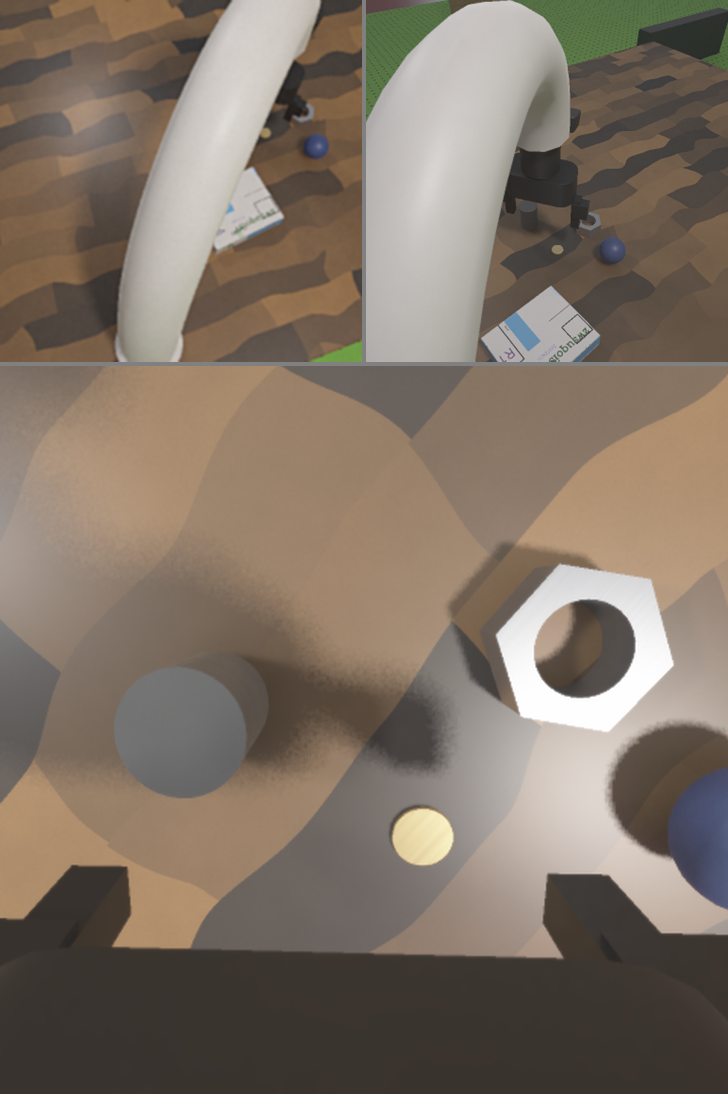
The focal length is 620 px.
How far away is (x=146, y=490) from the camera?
0.169m

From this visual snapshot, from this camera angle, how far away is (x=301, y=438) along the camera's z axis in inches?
6.62

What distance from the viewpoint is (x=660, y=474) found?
0.174 metres

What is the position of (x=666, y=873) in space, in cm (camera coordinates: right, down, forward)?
(9.0, 4.3, 19.8)

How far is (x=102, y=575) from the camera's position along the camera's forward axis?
173mm

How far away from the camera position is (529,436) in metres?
0.171

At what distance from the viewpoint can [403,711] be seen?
185 millimetres

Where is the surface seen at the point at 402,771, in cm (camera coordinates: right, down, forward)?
(1.1, 1.3, 18.9)

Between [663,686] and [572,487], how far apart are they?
0.202ft

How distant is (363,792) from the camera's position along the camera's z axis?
0.190m

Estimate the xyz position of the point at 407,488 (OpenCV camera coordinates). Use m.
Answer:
(0.011, -0.066, 0.172)

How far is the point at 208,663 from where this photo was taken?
0.491 feet

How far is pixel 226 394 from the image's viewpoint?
0.541 feet
